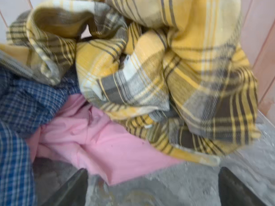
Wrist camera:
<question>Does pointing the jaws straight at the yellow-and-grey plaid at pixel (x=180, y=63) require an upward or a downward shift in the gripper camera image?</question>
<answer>up</answer>
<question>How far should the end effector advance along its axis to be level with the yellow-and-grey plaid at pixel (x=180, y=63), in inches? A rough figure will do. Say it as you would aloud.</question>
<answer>four inches</answer>
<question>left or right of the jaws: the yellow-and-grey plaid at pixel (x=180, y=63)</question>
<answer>right</answer>
